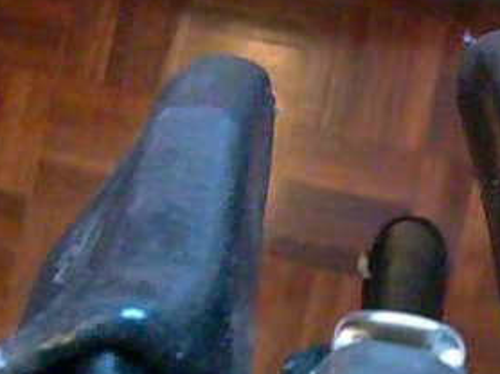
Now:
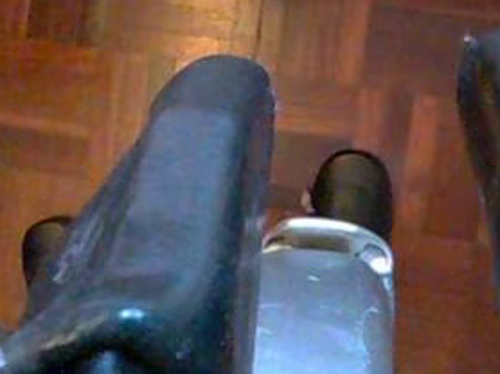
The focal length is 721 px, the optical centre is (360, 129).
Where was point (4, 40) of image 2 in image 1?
[82, 87]
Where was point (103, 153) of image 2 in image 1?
hidden
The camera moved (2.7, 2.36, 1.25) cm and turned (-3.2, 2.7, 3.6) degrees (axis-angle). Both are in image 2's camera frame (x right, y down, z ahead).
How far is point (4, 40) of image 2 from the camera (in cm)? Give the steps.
Match in image 1: (82, 87)
Lens distortion: small
With the camera's turn undone = (82, 87) rotated by (3.2, -2.7, -3.6) degrees = (38, 64)
Disparity in x = 38 - 4 = 34 px
Pixels from centre = 38 - 360 = -322 px
Depth = (focal length * move right - pixels from centre * move ahead) / disparity = (721 * 2.7 - (-322) * 1.25) / 34 = (1946.7 - (-402.5)) / 34 = 2349.2 / 34 = 69.1 cm
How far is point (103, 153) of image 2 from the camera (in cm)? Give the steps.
Match in image 1: hidden, so can't triangulate
Depth by eye: about 69.6 cm
